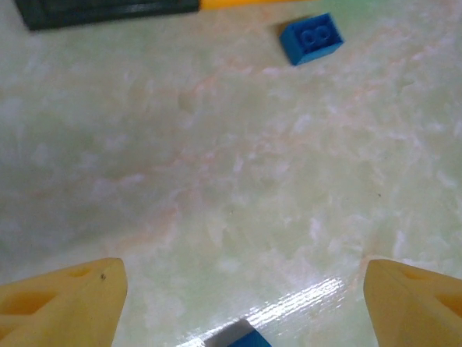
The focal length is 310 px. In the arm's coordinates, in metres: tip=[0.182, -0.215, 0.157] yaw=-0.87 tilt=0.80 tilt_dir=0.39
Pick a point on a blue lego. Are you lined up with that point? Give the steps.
Blue lego: pixel (313, 38)
Where the gripper would land, going straight down: (187, 243)
Gap right in the picture ~ 0.097 m
Gap up in the picture ~ 0.179 m
Picture right, in the arm's axes = (cos(yaw), sin(yaw)) = (cos(-0.87), sin(-0.87)) = (0.645, -0.764)
Picture up, in the arm's axes = (-sin(yaw), cos(yaw)) = (0.764, 0.645)
Move = gap right * picture right + gap up * picture up = 0.097 * (0.645, -0.764) + 0.179 * (0.764, 0.645) = (0.199, 0.041) m
Goal = tip + move = (0.182, -0.215) + (0.199, 0.041) = (0.381, -0.174) m
Distance to move = sqrt(0.199**2 + 0.041**2) = 0.203 m
Lined up (within 0.02 m)? 0.203 >= 0.02, so no
